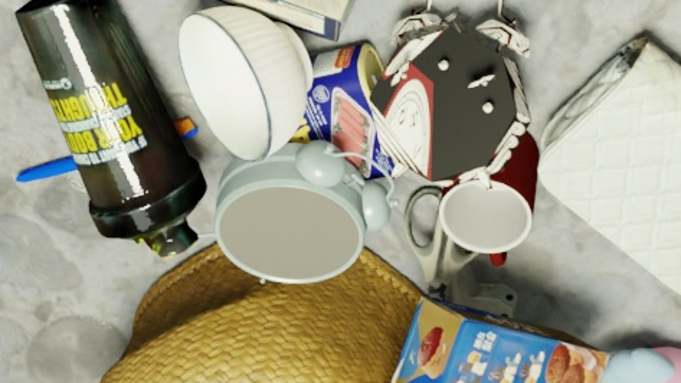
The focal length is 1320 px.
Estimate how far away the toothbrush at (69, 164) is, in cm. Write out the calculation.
Edges: (14, 177), (195, 126)
Real size parallel to the image plane ≈ 16.1 cm
Size in the image = √((195 − 14)² + (177 − 126)²) = 188 px
Depth = focal length × real size ÷ size in the image = 1320 × 16.1 ÷ 188 = 113.0 cm
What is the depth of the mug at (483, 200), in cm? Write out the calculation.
Edges: (442, 226), (540, 155)
Real size parallel to the image plane ≈ 9.7 cm
Size in the image = √((540 − 442)² + (226 − 155)²) = 121 px
Depth = focal length × real size ÷ size in the image = 1320 × 9.7 ÷ 121 = 105.8 cm
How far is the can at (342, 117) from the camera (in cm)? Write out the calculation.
Edges: (365, 41), (366, 177)
Real size parallel to the image plane ≈ 10.8 cm
Size in the image = √((366 − 365)² + (177 − 41)²) = 136 px
Depth = focal length × real size ÷ size in the image = 1320 × 10.8 ÷ 136 = 104.8 cm
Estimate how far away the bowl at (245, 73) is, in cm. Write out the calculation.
Edges: (245, 7), (245, 160)
Real size parallel to the image plane ≈ 11.3 cm
Size in the image = 160 − 7 = 153 px
Depth = focal length × real size ÷ size in the image = 1320 × 11.3 ÷ 153 = 97.5 cm
